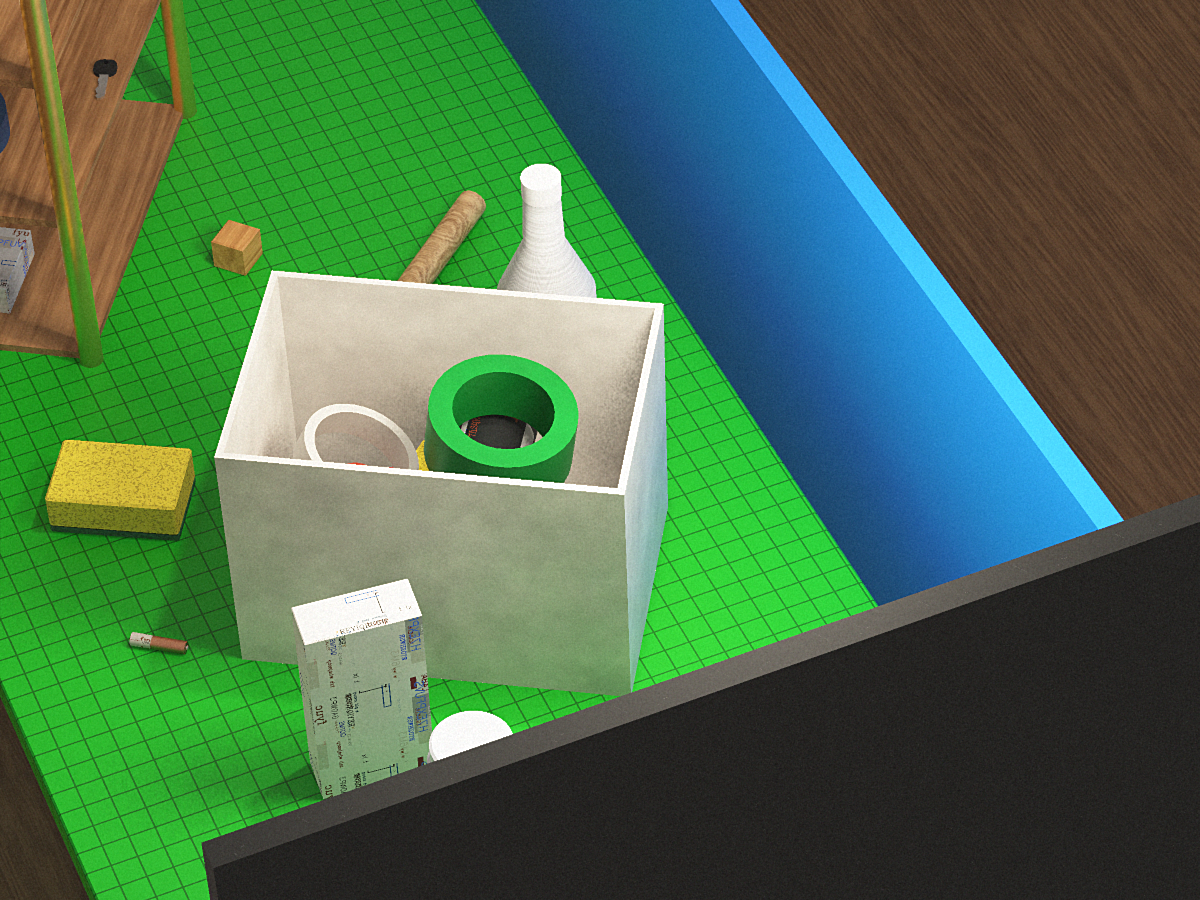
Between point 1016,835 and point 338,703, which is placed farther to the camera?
point 338,703

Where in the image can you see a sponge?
[120,490]

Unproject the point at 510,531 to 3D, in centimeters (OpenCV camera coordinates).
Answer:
(-6.5, 5.9, 288.5)

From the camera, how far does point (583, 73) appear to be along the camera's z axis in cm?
359.7

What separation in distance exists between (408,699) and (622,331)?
33.1 centimetres

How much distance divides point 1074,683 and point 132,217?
1.22m

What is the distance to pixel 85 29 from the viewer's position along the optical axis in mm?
3331

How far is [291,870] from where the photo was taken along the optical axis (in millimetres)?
2237

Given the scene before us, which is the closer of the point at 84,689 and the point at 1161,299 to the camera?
the point at 84,689

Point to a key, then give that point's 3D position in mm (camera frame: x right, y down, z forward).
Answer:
[103,74], at (-410, -310, 3284)

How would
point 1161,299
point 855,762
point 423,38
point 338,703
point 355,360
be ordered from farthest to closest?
point 1161,299
point 423,38
point 355,360
point 338,703
point 855,762

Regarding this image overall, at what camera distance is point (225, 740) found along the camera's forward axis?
9.766ft

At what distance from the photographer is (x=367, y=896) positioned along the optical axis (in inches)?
89.80

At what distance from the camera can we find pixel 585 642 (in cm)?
295.9

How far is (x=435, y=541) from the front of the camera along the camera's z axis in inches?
114.37

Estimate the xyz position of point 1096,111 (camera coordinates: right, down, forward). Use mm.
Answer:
(581, -396, 4649)

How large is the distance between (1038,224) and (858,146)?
0.24m

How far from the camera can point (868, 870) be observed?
2.47 m

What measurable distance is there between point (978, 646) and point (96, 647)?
91.7 cm
